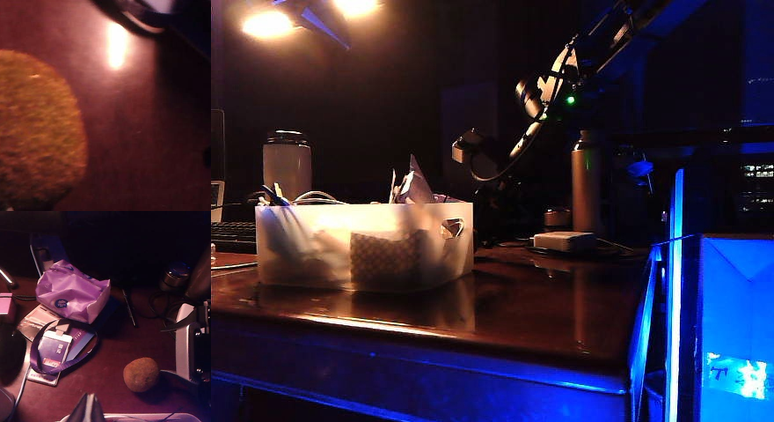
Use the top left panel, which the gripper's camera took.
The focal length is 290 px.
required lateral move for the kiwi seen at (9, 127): left
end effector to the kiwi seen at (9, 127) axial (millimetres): 19
